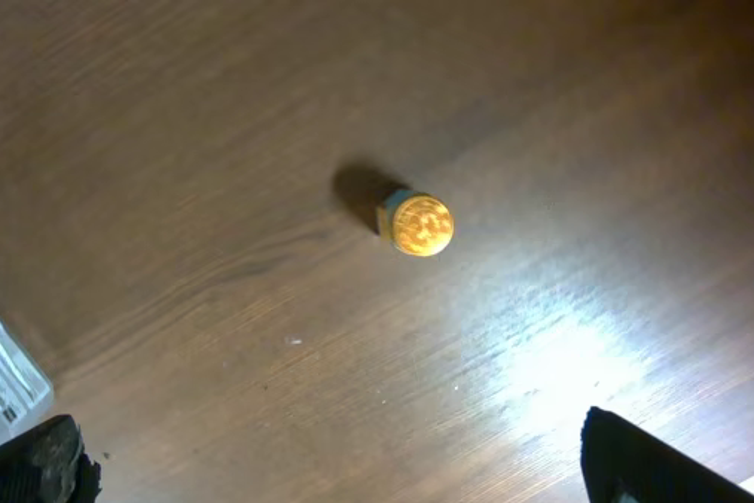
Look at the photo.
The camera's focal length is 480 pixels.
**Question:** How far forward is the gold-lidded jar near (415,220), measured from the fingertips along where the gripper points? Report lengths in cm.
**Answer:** 22

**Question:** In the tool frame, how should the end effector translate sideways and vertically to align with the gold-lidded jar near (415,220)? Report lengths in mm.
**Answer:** right: 62, down: 29

